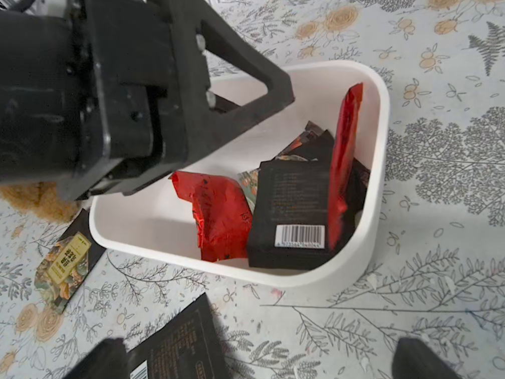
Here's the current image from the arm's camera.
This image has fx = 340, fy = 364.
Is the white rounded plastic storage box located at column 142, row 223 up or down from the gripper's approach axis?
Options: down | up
down
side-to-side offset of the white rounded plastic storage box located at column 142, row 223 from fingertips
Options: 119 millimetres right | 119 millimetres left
119 millimetres left
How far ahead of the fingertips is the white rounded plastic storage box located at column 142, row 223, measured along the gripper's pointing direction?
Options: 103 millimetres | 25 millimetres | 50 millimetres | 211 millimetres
211 millimetres
